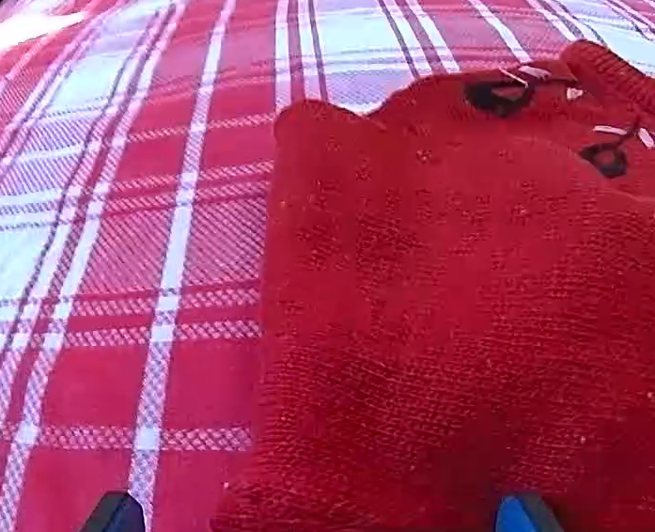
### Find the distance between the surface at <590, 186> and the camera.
That's 15.4 cm.

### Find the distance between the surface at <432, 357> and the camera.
That's 12.5 cm.

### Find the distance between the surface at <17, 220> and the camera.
That's 23.6 cm.

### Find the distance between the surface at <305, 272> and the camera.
That's 15.8 cm.

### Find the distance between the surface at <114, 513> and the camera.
That's 9.4 cm.

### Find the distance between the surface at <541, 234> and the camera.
That's 14.3 cm.

